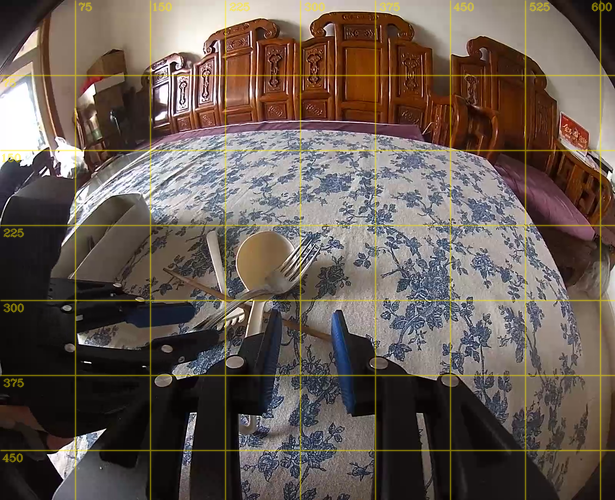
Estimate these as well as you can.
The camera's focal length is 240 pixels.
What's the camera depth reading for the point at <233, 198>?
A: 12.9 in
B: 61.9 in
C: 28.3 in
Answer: A
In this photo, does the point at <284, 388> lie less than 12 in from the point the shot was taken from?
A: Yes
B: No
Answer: A
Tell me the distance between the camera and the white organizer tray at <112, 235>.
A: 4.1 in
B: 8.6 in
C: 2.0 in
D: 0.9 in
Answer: B
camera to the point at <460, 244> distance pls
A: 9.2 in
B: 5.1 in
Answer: A
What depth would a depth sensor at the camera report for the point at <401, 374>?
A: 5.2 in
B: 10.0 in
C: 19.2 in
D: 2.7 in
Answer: D
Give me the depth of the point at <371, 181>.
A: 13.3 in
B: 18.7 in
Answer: A
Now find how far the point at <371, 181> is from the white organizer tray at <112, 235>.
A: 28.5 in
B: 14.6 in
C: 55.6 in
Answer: B
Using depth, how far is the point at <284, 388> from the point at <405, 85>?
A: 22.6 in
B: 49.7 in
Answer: B
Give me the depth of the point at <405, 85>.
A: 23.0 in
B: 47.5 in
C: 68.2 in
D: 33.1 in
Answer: D
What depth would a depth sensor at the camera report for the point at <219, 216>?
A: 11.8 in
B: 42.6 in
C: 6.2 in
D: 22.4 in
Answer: A
